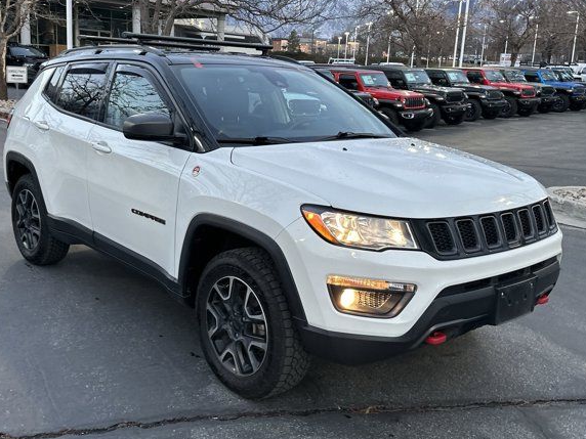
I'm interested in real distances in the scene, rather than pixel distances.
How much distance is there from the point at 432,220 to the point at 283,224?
2.23 ft

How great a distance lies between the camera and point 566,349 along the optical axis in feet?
13.4

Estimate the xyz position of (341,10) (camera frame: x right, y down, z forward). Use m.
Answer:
(1.95, -8.38, 24.93)

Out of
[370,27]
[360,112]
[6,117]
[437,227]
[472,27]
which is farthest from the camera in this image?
[472,27]

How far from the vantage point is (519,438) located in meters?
3.05

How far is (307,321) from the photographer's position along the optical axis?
9.40 ft

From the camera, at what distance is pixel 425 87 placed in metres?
20.3

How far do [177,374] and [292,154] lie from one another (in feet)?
4.64

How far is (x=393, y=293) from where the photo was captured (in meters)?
2.76

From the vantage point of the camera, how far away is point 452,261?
280cm

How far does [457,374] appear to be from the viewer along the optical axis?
12.1 ft

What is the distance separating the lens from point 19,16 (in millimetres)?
18033

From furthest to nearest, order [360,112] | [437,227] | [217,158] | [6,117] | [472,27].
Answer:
[472,27] → [6,117] → [360,112] → [217,158] → [437,227]

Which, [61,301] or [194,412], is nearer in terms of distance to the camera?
[194,412]

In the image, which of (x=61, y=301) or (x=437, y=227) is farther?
(x=61, y=301)

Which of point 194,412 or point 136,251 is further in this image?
point 136,251

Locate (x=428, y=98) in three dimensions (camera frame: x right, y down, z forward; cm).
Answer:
(435, -388, 1997)

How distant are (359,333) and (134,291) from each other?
99.2 inches

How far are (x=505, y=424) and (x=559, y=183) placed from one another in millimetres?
8014

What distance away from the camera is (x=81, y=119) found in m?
4.50

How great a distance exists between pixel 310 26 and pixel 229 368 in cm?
1525

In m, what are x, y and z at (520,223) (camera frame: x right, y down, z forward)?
(1.17, 0.02, 3.19)

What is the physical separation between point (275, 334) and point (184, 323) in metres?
1.42
